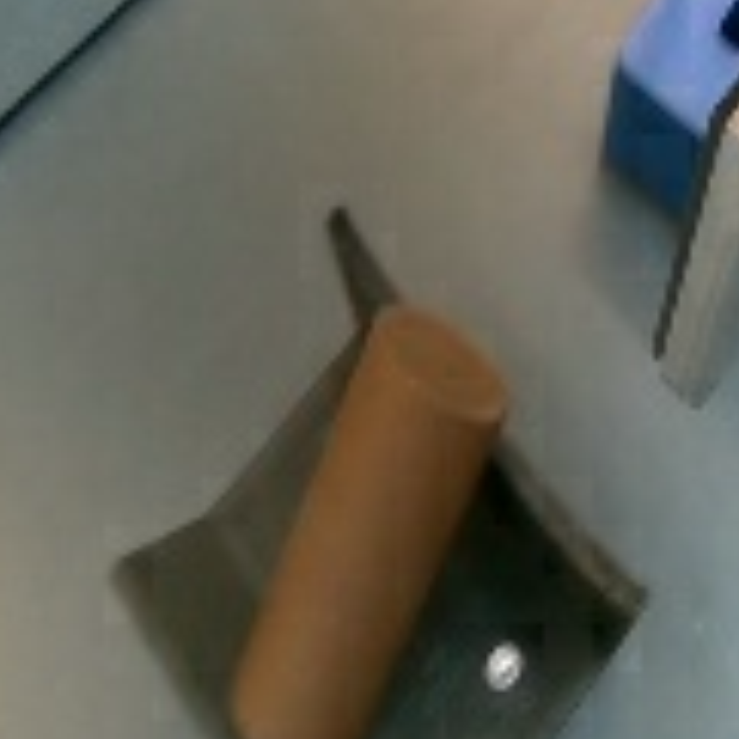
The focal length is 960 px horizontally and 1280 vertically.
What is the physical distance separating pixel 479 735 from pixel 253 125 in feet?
0.627

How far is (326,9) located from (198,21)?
5.3 cm

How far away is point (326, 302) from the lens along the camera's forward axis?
35.2 cm

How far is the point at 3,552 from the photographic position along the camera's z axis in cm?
34.5

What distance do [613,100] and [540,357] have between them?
0.072 meters

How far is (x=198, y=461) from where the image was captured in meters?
0.344

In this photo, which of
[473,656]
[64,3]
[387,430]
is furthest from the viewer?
[64,3]

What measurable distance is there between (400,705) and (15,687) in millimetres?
131

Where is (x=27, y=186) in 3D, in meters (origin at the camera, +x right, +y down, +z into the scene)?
(-0.134, -0.055, 0.381)

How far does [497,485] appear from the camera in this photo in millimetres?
290

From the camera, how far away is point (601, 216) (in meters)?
0.347

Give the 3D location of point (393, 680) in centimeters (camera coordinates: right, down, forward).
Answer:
(0.8, 7.4, 31.0)

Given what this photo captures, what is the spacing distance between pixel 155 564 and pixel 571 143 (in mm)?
187

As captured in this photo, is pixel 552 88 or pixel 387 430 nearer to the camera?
pixel 387 430

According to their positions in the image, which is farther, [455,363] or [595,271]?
[595,271]

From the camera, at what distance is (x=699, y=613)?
0.309m

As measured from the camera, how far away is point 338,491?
0.255 metres

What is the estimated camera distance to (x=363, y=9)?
38.1cm

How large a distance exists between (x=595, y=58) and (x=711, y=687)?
7.05 inches

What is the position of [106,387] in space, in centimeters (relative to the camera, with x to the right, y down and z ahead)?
(-9.5, 0.4, 35.5)

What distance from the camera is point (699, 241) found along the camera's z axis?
0.116 metres

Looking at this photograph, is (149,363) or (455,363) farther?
(149,363)

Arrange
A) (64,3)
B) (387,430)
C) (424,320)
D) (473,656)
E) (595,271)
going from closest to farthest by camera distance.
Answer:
(387,430)
(424,320)
(473,656)
(595,271)
(64,3)
